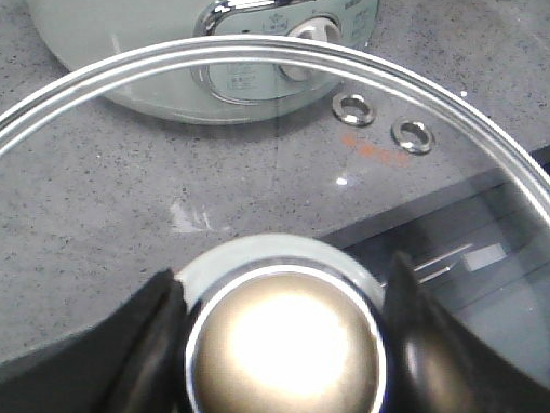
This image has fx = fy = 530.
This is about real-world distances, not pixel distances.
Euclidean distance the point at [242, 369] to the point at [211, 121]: 25.5 centimetres
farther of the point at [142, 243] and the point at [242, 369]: The point at [142, 243]
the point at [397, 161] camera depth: 37.0 centimetres
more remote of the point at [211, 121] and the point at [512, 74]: The point at [512, 74]
